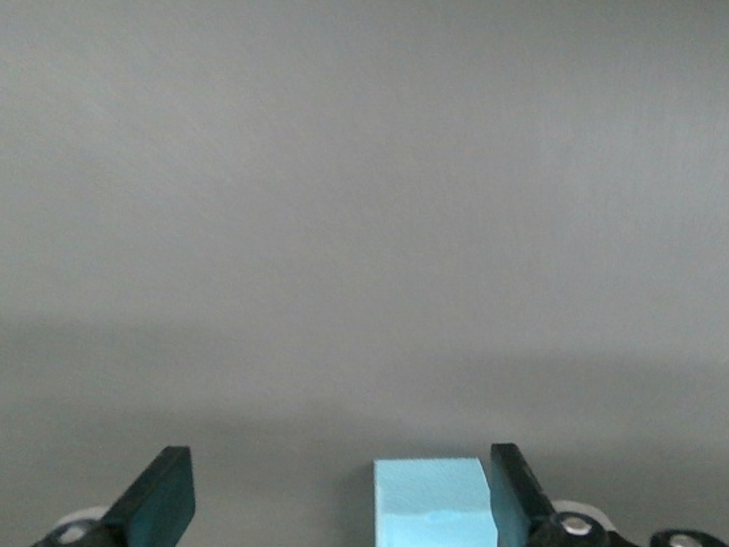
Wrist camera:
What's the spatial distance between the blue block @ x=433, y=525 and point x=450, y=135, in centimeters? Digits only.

20.4

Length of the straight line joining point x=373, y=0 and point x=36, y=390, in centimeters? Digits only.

29.1

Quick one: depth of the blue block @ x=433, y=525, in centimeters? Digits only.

24.7

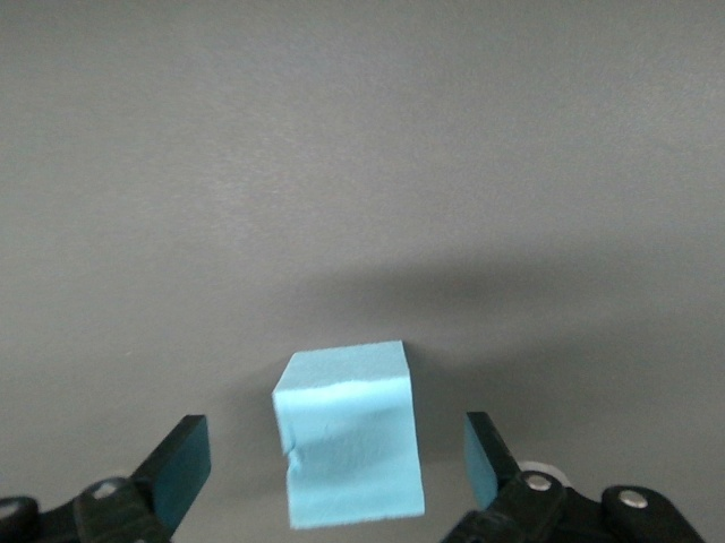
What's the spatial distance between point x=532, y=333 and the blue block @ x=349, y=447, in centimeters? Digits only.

11.8

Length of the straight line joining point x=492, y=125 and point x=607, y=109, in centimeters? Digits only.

5.9

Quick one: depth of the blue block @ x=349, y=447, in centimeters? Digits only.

17.3

